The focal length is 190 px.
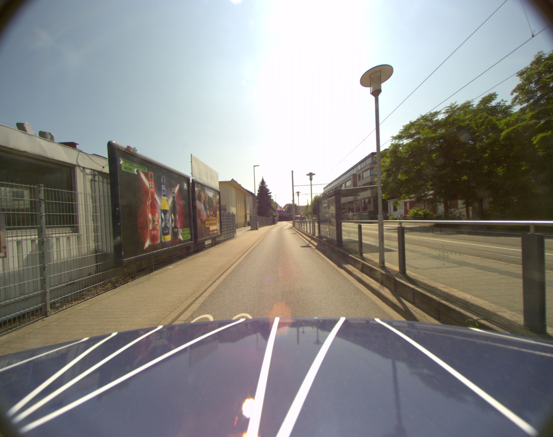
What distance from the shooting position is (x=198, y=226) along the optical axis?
28.6ft

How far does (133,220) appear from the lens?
4862 millimetres

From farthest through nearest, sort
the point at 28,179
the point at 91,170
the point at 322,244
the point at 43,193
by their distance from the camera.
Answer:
1. the point at 322,244
2. the point at 43,193
3. the point at 28,179
4. the point at 91,170

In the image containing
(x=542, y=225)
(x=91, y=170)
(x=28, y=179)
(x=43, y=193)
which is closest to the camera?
(x=91, y=170)

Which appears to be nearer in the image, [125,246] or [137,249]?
[125,246]

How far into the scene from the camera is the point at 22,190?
5.39m

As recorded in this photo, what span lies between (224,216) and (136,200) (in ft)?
26.3

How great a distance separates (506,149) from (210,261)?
2416cm

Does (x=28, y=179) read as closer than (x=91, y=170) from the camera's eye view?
No

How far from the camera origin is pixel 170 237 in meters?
6.46

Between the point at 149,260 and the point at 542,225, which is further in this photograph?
the point at 542,225

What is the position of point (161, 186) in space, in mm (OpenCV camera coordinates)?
(-3631, -1062, 6073)

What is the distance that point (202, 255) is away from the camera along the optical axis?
8995mm

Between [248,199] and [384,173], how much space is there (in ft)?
95.9

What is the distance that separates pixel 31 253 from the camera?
9.93ft

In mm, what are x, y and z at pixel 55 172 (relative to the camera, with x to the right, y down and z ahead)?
(-4242, -922, 3702)

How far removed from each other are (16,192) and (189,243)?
15.5 feet

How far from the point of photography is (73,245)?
3967 mm

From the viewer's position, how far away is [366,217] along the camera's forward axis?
39.2m

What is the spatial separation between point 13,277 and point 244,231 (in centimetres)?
2364

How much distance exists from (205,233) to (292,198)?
26.5m

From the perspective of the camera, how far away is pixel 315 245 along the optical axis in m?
11.0

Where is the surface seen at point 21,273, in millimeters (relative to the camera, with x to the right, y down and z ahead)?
(-4133, 854, 3132)
